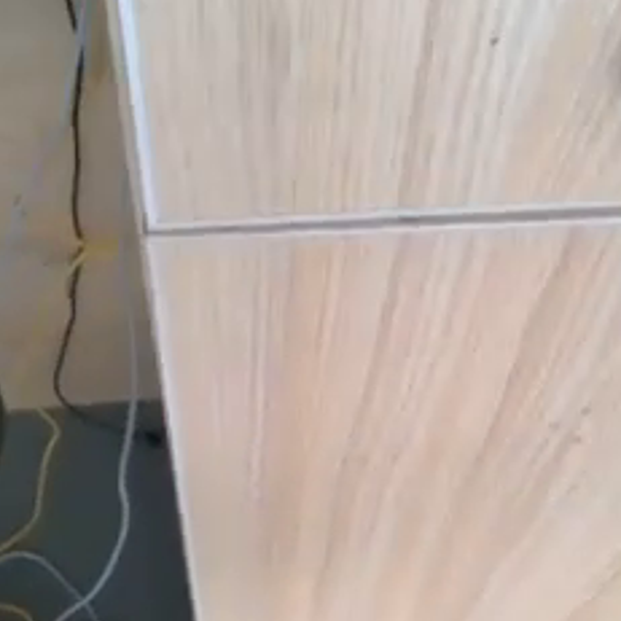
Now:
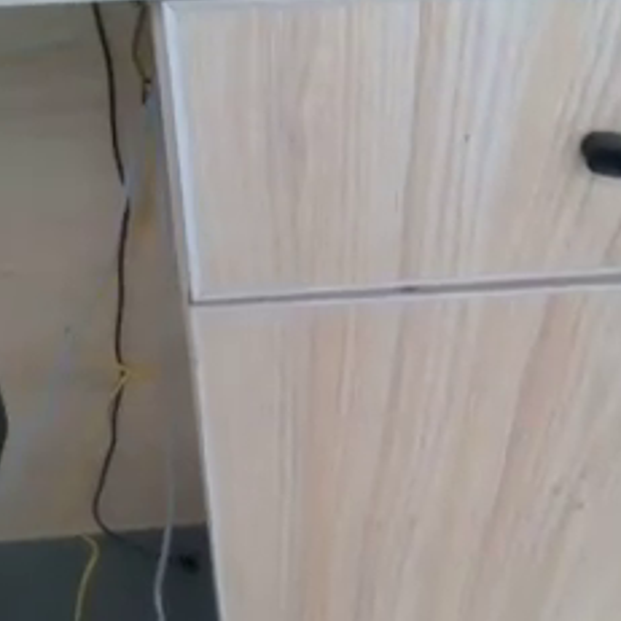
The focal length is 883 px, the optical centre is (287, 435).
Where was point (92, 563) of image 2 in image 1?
[53, 442]
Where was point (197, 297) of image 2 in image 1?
[153, 225]
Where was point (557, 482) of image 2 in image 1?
[556, 417]
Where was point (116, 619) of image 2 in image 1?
[81, 499]
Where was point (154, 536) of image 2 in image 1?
[118, 411]
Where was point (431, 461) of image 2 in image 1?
[420, 395]
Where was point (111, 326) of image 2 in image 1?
[68, 193]
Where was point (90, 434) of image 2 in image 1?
[48, 307]
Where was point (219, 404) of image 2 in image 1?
[180, 338]
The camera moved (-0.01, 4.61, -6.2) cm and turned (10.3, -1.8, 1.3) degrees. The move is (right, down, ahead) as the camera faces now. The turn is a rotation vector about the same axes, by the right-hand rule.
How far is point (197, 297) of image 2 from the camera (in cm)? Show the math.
Same point in image 1: (153, 225)
Lens distortion: small
Without the rotation = (153, 225) rotated by (-10.3, 1.8, -1.3) degrees = (182, 391)
Shift in y = 391 - 297 = 94 px
Pixels from centre = 391 - 435 = -44 px
Depth = (focal length * move down - pixels from centre * move ahead) / shift = (883 * 4.61 - (-44) * (-6.2)) / 94 = (4070.63 - 272.8) / 94 = 3797.83 / 94 = 40.4 cm
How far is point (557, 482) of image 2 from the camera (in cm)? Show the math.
Same point in image 1: (556, 417)
Lens distortion: small
Without the rotation = (556, 417) rotated by (-10.3, 1.8, -1.3) degrees = (591, 571)
Shift in y = 571 - 482 = 89 px
Pixels from centre = 571 - 435 = 136 px
Depth = (focal length * move down - pixels from centre * move ahead) / shift = (883 * 4.61 - 136 * (-6.2)) / 89 = (4070.63 - (-843.2)) / 89 = 4913.83 / 89 = 55.2 cm
